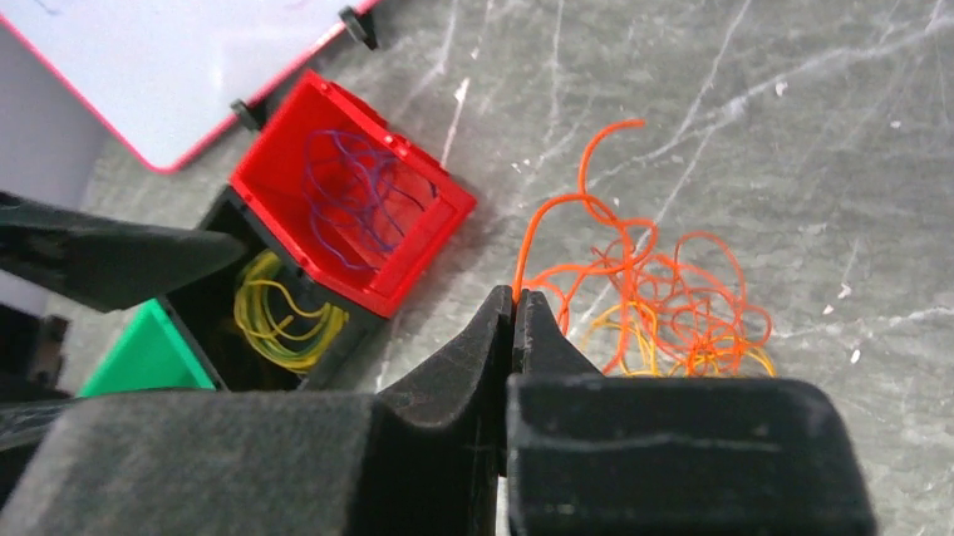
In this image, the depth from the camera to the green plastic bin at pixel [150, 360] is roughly 49.9 centimetres.
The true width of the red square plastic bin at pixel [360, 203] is 12.3 centimetres.
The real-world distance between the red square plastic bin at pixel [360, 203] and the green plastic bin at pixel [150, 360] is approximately 24.4 centimetres.
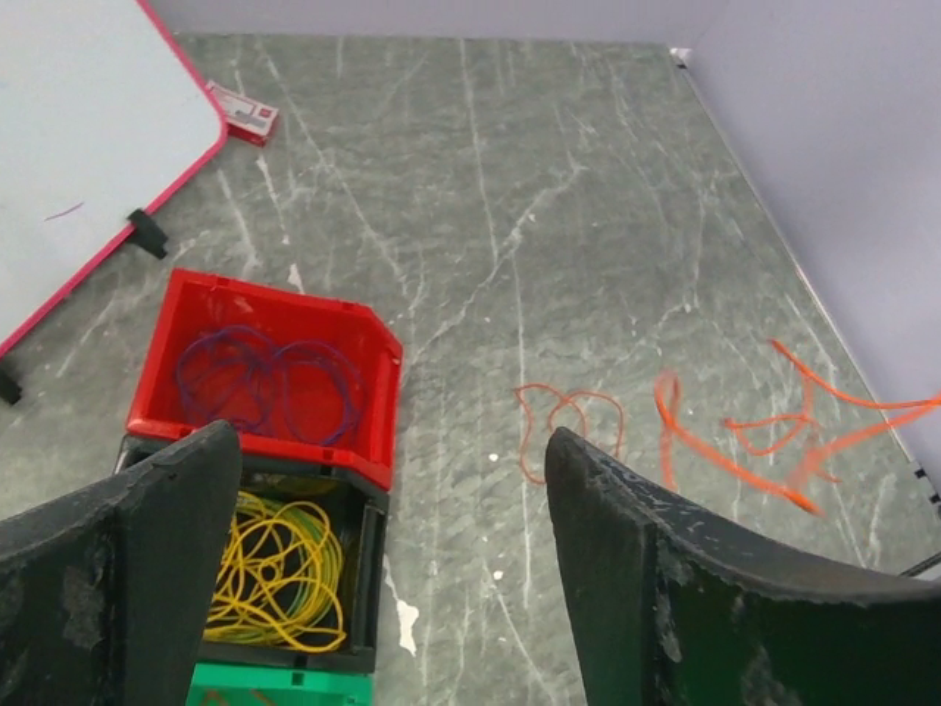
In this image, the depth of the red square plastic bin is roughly 45.1 centimetres.
